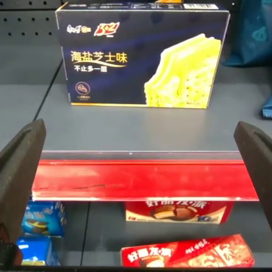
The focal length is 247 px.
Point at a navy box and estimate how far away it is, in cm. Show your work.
Position in the image: (143, 56)
Edge pixels: (61, 51), (220, 56)
Size in pixels = √((220 - 61)² + (56 - 51)²) = 159 px
True size ≈ 18.4 cm
Distance = focal length × true size / size in pixels = 247 × 18.4 / 159 = 28.6 cm
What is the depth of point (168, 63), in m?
0.292
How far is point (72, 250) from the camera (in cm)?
58.6
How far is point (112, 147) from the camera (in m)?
0.254
